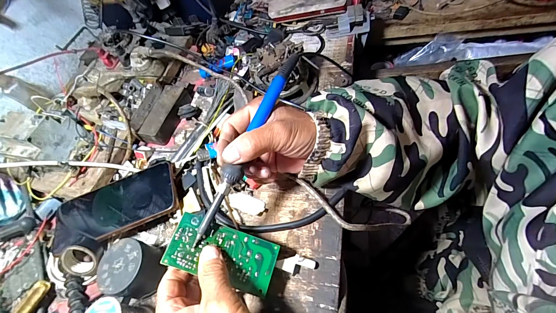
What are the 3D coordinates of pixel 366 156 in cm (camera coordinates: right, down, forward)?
(9.4, 0.0, 29.8)

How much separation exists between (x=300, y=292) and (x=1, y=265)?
407 millimetres

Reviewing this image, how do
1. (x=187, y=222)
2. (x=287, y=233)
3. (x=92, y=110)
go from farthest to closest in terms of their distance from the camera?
1. (x=92, y=110)
2. (x=287, y=233)
3. (x=187, y=222)

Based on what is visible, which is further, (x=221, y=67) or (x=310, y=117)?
(x=221, y=67)

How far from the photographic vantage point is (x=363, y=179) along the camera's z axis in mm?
311

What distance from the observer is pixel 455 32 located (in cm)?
52.0

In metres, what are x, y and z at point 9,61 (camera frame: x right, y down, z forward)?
(-0.479, -0.169, 0.504)

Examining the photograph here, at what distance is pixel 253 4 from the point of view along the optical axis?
0.638m

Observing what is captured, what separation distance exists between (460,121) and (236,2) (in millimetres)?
543

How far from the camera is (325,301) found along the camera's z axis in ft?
0.919

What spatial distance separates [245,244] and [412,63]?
0.472 meters

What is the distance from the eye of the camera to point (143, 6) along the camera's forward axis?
0.509 meters

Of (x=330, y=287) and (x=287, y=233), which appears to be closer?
(x=330, y=287)

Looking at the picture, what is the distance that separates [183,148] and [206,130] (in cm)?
4.1

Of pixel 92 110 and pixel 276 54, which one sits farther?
pixel 92 110

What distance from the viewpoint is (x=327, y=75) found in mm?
446

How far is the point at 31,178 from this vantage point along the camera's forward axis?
1.445 ft

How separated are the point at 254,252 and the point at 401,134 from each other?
197 millimetres

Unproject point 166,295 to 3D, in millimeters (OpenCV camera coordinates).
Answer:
(-96, 120, 245)

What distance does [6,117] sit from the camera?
43.2cm

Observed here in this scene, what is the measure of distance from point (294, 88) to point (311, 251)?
22.9cm

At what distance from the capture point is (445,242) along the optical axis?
0.528m

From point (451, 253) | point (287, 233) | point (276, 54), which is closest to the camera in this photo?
point (287, 233)
